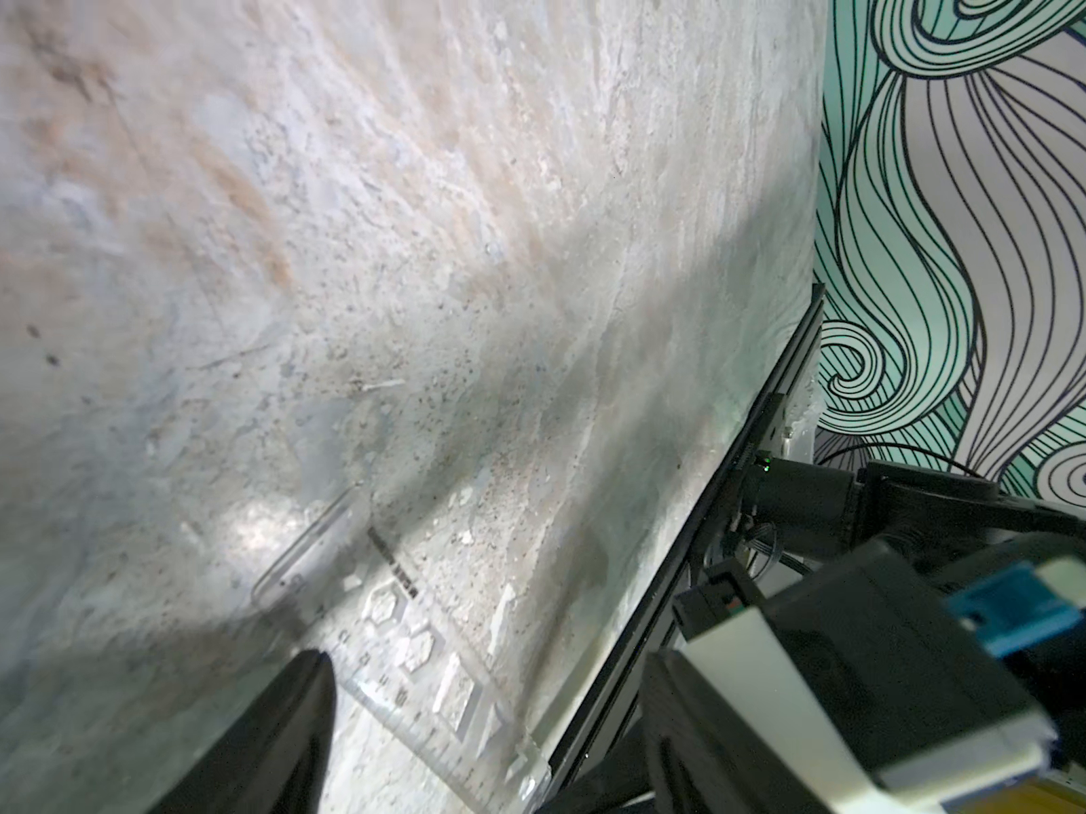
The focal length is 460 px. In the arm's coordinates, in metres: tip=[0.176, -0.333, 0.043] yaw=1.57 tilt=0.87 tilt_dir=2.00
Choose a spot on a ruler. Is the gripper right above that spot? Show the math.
Ruler: pixel (355, 603)
Where the gripper would land: (389, 607)
Gap right in the image ≈ -0.010 m
Gap up in the image ≈ 0.005 m
Image right, in the arm's axes = (cos(yaw), sin(yaw)) = (cos(1.57), sin(1.57)) = (0.001, 1.000)
Image up, in the arm's axes = (-sin(yaw), cos(yaw)) = (-1.000, 0.001)
Move = gap right × image right + gap up × image up = -0.010 × (0.001, 1.000) + 0.005 × (-1.000, 0.001) = (-0.005, -0.010) m
Target = tip + move = (0.176, -0.333) + (-0.005, -0.010) = (0.171, -0.343) m
Distance to move = √((-0.005)² + (-0.010)²) = 0.011 m
Lined up (within 0.02 m)? 0.011 < 0.02, so yes
